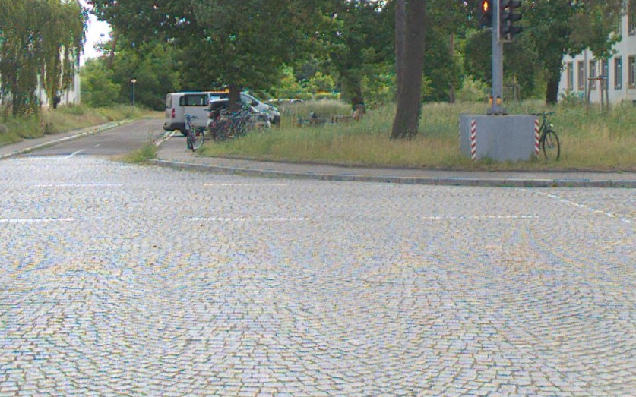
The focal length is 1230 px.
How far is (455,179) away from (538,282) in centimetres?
1331

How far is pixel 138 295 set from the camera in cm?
954

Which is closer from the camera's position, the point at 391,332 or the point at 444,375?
the point at 444,375

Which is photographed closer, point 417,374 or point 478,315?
point 417,374

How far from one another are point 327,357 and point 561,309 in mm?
2425

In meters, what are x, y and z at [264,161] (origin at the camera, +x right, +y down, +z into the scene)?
(-1.27, -0.84, 29.06)

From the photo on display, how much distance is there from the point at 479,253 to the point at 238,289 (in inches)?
130

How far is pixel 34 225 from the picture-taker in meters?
15.1

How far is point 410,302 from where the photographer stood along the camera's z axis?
370 inches

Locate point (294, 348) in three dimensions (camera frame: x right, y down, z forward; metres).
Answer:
(-0.15, 0.88, 7.70)

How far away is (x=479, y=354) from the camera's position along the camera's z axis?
7.53m

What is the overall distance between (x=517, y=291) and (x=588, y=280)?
101 cm

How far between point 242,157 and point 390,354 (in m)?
22.7

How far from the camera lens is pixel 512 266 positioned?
38.1 ft

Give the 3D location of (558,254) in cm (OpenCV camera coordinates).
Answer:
(239, 53, 1234)

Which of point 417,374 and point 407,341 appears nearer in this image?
point 417,374

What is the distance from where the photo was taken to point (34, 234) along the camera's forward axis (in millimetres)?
14082

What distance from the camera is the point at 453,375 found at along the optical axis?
22.8 ft

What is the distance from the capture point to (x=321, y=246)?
511 inches

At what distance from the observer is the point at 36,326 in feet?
27.6

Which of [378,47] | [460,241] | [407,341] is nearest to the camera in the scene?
[407,341]

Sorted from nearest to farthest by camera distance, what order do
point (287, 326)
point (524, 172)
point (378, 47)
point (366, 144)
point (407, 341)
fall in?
1. point (407, 341)
2. point (287, 326)
3. point (524, 172)
4. point (366, 144)
5. point (378, 47)

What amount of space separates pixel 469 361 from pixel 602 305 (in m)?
2.39
